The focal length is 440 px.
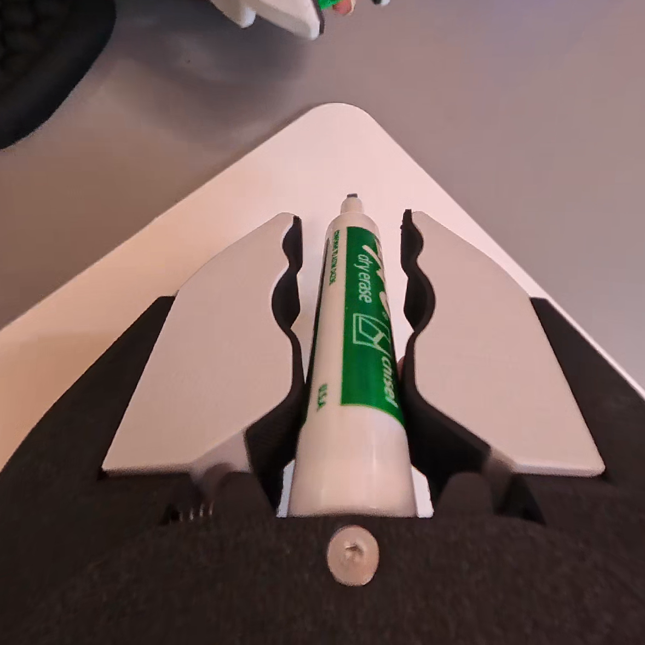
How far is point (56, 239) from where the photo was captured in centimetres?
20.1

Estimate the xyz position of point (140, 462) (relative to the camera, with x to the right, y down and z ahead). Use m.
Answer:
(-0.025, 0.019, 0.070)

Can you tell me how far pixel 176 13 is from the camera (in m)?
0.22

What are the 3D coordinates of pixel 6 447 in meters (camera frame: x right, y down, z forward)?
(-0.118, 0.044, 0.188)

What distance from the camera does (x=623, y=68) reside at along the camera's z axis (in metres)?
0.19

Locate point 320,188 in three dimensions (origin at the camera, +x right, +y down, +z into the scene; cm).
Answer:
(0.0, -6.3, 19.3)

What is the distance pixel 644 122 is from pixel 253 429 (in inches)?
8.98

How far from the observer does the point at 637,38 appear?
0.631 feet

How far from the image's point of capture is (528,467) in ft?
0.21

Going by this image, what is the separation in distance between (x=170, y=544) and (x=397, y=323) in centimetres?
13.5

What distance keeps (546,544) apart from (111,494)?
5.5cm

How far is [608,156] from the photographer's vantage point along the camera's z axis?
0.606 feet

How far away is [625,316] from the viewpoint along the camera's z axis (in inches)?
6.87

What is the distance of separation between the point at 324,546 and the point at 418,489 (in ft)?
0.41

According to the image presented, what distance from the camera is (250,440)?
0.07m

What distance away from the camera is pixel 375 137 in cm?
19.5
